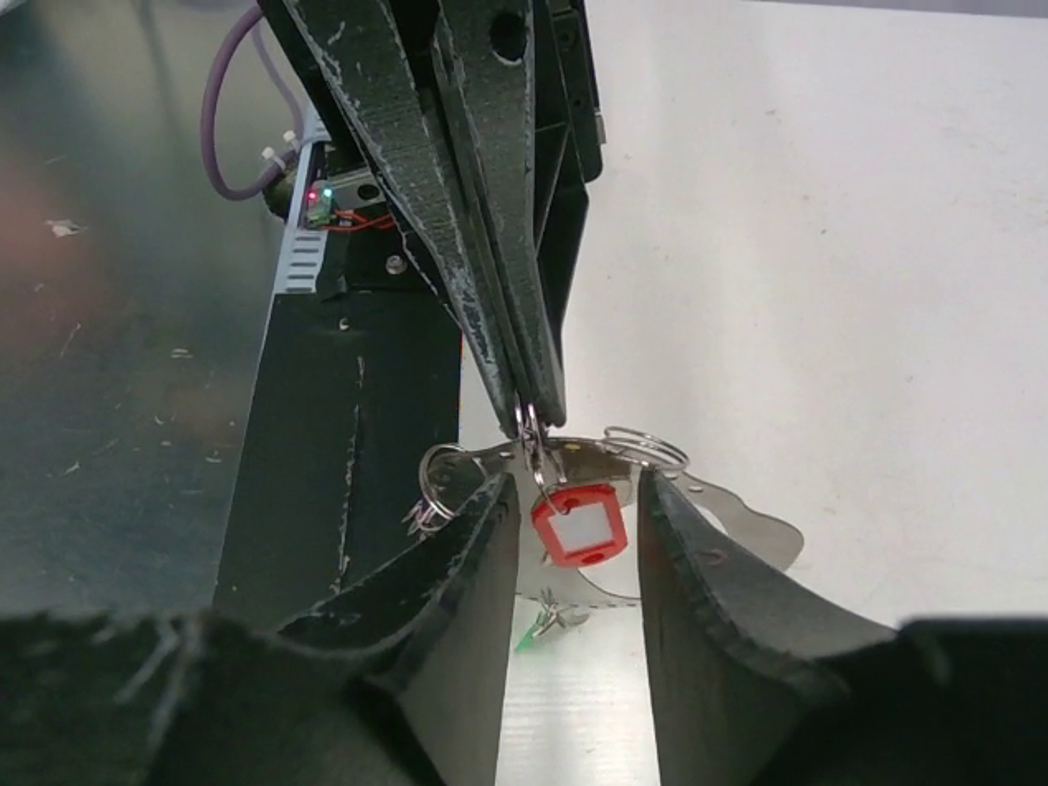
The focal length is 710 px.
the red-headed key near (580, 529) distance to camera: 17.7 centimetres.
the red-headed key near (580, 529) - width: 2.1 centimetres.
